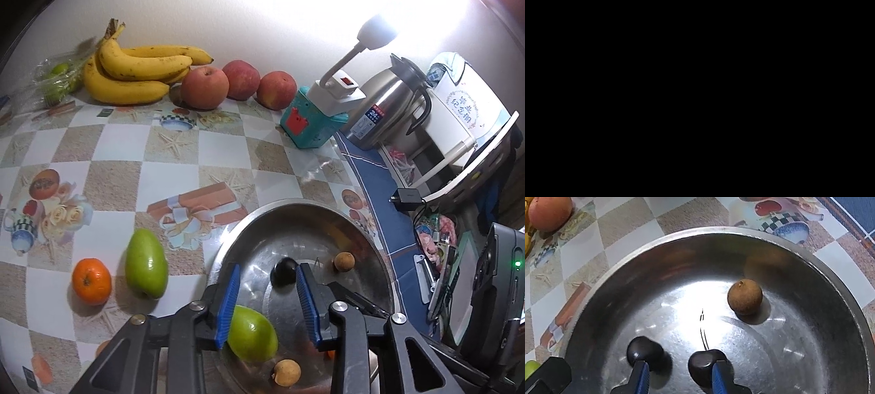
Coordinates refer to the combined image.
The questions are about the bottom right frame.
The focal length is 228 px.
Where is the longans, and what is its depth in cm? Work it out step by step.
Pixel: (744, 297)
Endpoints: (733, 310), (761, 287)
Size in the image = √((761 − 733)² + (310 − 287)²) = 36 px
Actual size ≈ 2.6 cm
Depth = focal length × actual size ÷ size in the image = 228 × 2.6 ÷ 36 = 16.5 cm
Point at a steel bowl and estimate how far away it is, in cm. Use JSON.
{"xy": [818, 265], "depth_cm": 12.7}
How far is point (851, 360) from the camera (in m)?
0.110
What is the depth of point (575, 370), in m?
0.174
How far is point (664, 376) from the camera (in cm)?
17.2
